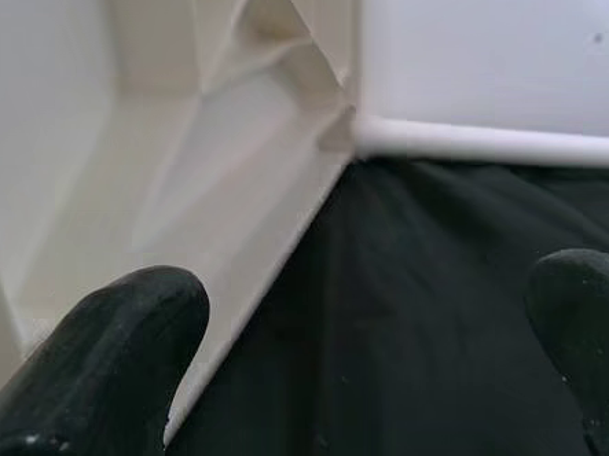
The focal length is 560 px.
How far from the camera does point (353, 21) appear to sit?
0.52 meters

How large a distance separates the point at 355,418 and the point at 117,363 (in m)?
0.22

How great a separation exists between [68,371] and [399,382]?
24.8cm

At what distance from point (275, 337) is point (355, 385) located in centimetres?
6.1

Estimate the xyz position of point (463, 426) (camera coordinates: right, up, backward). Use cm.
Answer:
(7.5, -9.3, -26.1)

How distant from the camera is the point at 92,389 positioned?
0.06 meters

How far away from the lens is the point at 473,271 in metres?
0.39

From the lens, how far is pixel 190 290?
9.6 cm

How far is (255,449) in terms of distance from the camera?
25.7 centimetres

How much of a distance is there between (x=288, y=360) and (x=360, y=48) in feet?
1.09

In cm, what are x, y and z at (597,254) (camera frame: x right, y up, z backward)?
(4.8, -0.4, -9.0)

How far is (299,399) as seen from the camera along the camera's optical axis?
0.936ft

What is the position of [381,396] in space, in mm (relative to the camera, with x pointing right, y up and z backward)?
(39, -86, -283)

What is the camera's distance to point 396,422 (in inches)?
10.48

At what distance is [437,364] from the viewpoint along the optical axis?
30.2cm

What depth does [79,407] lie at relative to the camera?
6.1 cm

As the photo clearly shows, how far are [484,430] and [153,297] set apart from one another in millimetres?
220

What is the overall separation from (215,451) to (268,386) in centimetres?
4.7
